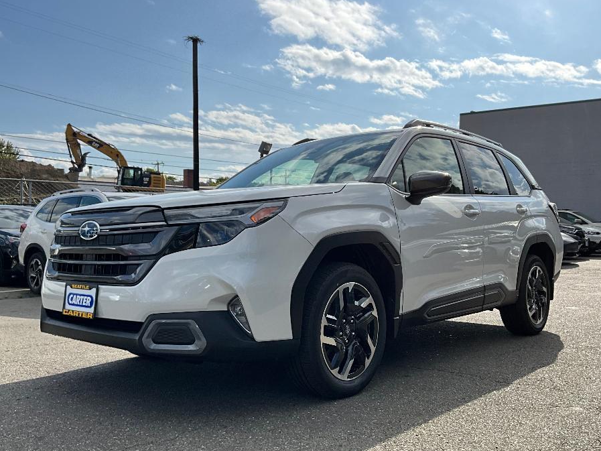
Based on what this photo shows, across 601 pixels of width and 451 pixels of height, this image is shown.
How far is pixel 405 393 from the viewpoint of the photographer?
3.99 m

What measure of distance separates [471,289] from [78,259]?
9.63 ft

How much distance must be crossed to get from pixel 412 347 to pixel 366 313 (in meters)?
1.68

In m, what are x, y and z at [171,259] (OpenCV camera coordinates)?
(-0.69, 0.18, 3.37)

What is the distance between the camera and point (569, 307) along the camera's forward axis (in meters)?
8.08

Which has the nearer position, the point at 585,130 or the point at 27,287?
the point at 27,287

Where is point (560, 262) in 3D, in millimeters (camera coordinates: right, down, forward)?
(2716, 385, 6551)

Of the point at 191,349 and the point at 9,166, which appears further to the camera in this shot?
the point at 9,166

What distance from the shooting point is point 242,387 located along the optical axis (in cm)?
411

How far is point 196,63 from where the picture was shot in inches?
1136

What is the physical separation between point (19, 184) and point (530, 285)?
18.8 metres

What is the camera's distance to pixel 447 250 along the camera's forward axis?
463 centimetres

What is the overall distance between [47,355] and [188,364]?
1.30 m

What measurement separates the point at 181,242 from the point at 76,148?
110ft

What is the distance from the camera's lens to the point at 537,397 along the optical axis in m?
3.93

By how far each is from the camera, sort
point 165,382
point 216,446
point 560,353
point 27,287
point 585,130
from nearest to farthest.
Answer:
point 216,446 < point 165,382 < point 560,353 < point 27,287 < point 585,130

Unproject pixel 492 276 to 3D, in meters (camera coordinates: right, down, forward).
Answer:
(1.60, 0.43, 5.24)

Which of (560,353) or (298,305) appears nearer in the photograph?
(298,305)

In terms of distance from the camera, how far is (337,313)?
3.77 m

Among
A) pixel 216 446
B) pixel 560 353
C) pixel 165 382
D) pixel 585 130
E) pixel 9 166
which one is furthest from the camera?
pixel 9 166

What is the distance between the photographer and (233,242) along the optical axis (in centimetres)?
334

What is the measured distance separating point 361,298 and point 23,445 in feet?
6.70

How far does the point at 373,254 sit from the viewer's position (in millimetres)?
4135
